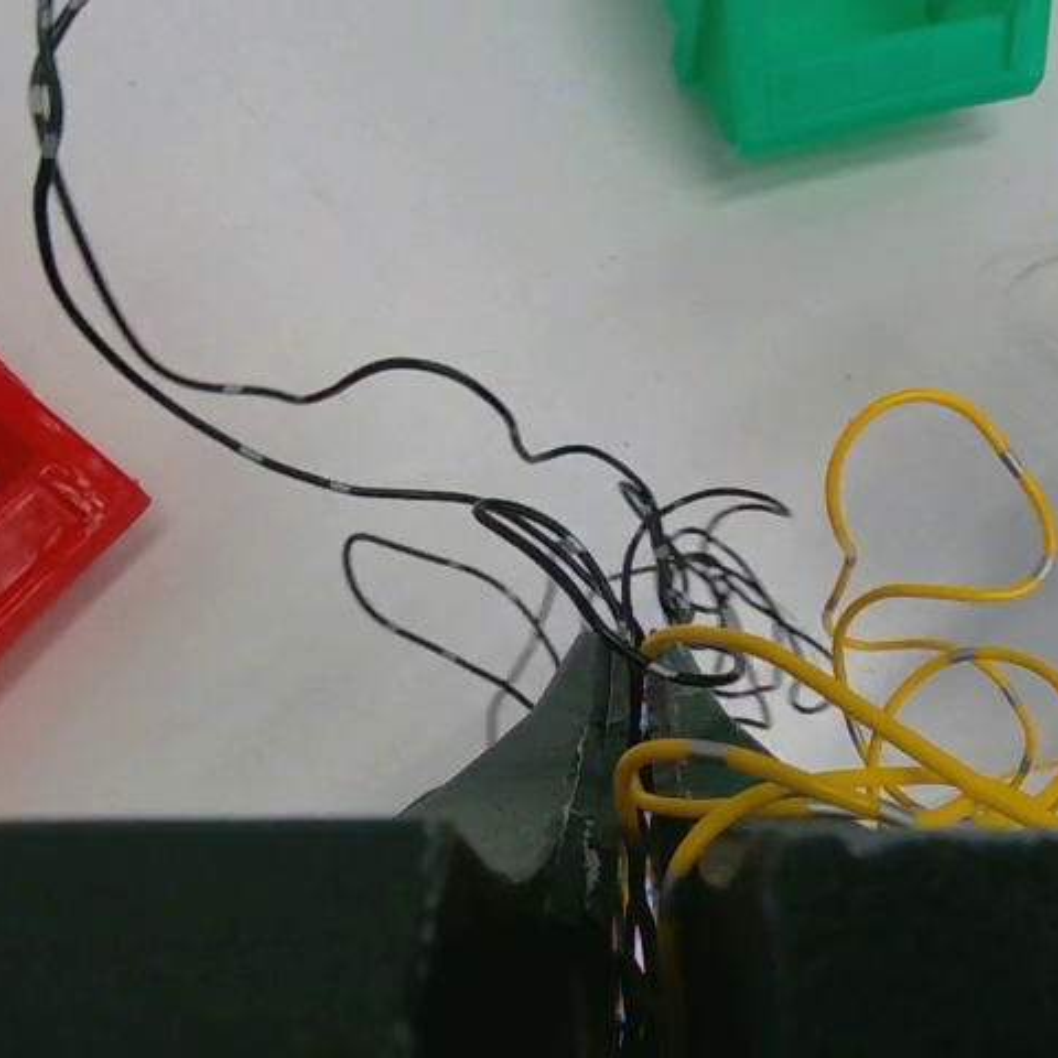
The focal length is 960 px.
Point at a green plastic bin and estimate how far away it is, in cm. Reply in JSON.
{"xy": [812, 71], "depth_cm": 31.8}
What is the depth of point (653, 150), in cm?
35.6
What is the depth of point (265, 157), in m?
0.34
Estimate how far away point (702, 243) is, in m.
0.34
